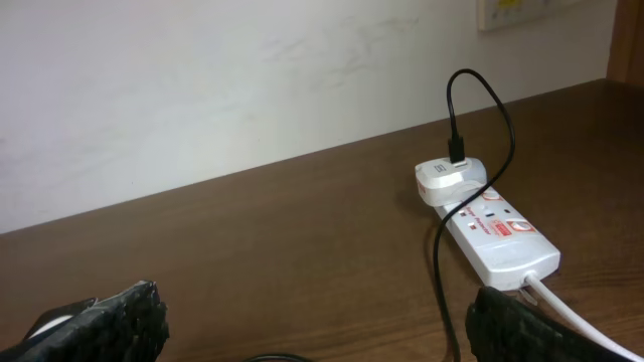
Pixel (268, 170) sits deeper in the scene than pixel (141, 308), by 53.2 centimetres.
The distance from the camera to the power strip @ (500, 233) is 29.8 centimetres.
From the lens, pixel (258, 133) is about 61.1 centimetres away.
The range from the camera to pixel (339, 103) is 59.8 centimetres.
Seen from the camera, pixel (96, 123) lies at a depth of 57.7 centimetres.
